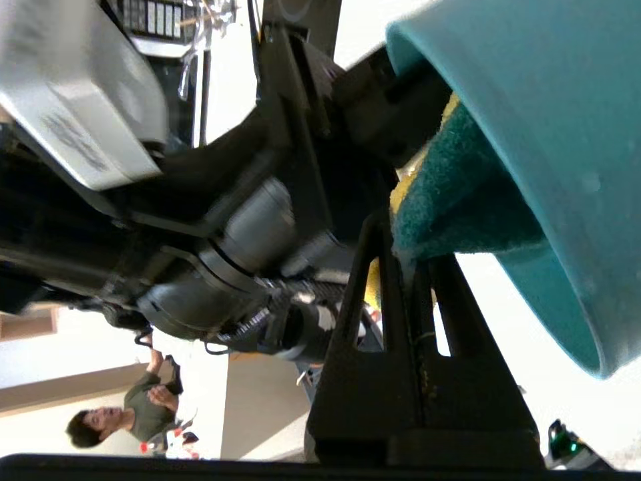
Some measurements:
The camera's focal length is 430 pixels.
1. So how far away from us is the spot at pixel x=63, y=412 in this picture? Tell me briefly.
Somewhere near 317 centimetres.
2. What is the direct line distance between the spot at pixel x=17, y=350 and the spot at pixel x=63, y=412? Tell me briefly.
Roughly 134 centimetres in a straight line.
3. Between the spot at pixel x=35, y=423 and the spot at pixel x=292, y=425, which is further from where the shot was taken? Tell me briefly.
Looks like the spot at pixel x=35, y=423.
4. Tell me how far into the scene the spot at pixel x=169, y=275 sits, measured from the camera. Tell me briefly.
Depth: 22 centimetres.
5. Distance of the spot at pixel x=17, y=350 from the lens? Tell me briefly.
I'd say 411 centimetres.
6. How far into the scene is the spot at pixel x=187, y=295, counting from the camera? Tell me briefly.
Depth: 22 centimetres.
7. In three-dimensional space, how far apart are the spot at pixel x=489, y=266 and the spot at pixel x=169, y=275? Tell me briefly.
They're about 27 centimetres apart.
